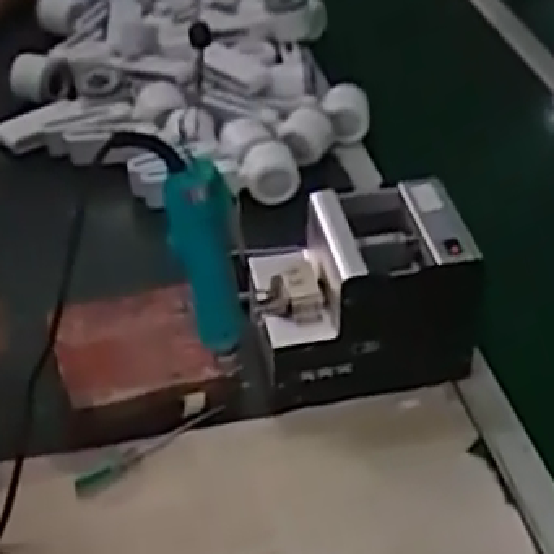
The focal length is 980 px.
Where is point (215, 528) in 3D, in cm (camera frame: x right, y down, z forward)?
(-4.7, 19.3, 75.3)

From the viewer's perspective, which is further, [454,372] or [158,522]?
[454,372]

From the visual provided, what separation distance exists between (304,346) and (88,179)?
372 mm

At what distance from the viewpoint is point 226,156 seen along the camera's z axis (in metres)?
1.033

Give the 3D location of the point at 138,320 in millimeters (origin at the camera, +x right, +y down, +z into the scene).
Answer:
(-117, 38, 845)

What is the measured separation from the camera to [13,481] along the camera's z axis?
76.5 centimetres

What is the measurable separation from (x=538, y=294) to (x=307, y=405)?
40.0 cm

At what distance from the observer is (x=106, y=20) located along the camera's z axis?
3.912ft

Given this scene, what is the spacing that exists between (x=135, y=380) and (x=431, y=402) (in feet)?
0.826

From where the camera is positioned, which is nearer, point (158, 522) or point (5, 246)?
point (158, 522)

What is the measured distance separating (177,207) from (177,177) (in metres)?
0.033

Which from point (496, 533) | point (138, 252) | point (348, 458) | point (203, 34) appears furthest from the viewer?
point (138, 252)

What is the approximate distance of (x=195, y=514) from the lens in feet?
2.507

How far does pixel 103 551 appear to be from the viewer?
73.5cm

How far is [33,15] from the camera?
1.139 metres

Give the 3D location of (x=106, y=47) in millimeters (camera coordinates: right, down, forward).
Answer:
(-189, -255, 1117)

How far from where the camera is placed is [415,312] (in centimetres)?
78.6

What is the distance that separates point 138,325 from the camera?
83.9cm

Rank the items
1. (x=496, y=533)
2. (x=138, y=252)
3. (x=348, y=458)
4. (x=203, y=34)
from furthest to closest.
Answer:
(x=138, y=252) > (x=348, y=458) > (x=496, y=533) > (x=203, y=34)

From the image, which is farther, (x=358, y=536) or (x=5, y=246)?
(x=5, y=246)

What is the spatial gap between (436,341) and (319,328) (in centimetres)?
10.1

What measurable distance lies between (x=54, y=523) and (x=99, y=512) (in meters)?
0.034

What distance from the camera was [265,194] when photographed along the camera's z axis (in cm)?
102.3
